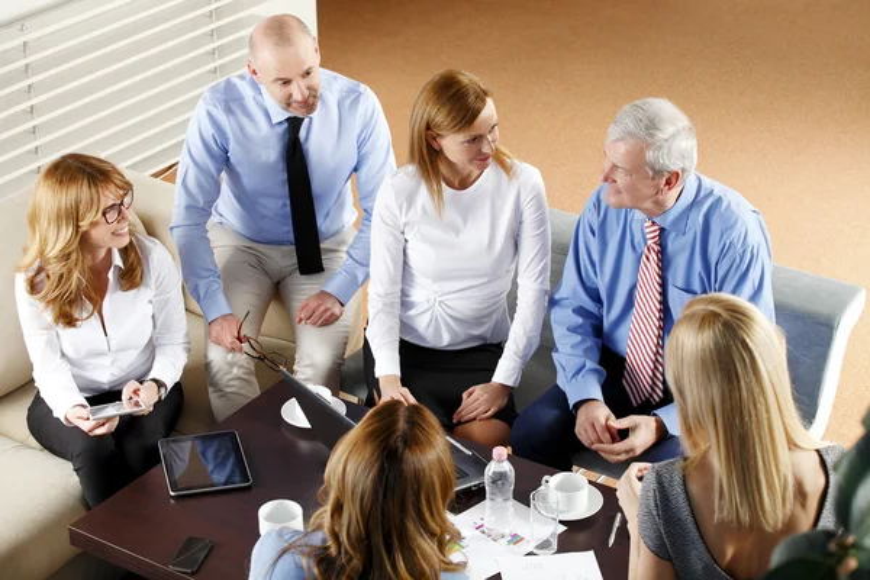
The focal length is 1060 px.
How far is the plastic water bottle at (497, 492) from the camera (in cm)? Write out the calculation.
Opposite edges: (499, 445), (498, 540)
Actual size ~ 19.5 cm
Apparent size = sqrt((499 - 498)**2 + (540 - 445)**2) = 95 px
Depth = focal length * actual size / apparent size = 1060 * 19.5 / 95 = 217.6 cm
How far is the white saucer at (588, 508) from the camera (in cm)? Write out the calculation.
Opposite edges: (562, 522), (596, 487)
Actual size ~ 10.1 cm
Apparent size = sqrt((596 - 562)**2 + (522 - 487)**2) = 49 px
Depth = focal length * actual size / apparent size = 1060 * 10.1 / 49 = 218.5 cm
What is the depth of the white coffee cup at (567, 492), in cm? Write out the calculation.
Opposite edges: (567, 471), (567, 513)
Actual size ~ 8.6 cm
Apparent size = 513 - 471 = 42 px
Depth = focal length * actual size / apparent size = 1060 * 8.6 / 42 = 217.0 cm
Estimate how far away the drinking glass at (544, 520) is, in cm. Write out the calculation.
Opposite edges: (544, 476), (547, 554)
Actual size ~ 15.6 cm
Apparent size = sqrt((547 - 544)**2 + (554 - 476)**2) = 78 px
Depth = focal length * actual size / apparent size = 1060 * 15.6 / 78 = 212.0 cm
